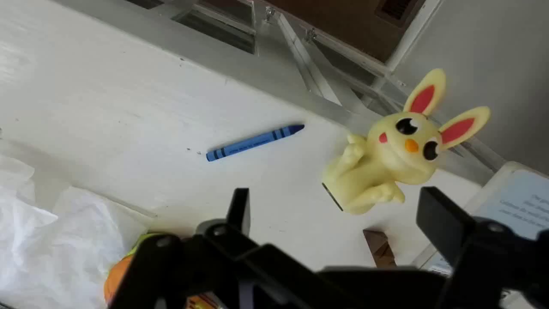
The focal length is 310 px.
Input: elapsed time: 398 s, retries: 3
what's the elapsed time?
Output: 398 s
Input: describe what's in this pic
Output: A black gripper is over a white surface holding a pale yellow toy rabbit, a blue crayon, a crumpled white plastic bag and a few other small items.
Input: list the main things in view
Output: toy rabbit, crayon, white plastic bag, small brown object, black gripper
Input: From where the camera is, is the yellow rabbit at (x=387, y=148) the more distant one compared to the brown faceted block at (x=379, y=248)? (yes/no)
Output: No
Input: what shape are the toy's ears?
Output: They're long and upright with rounded tips.
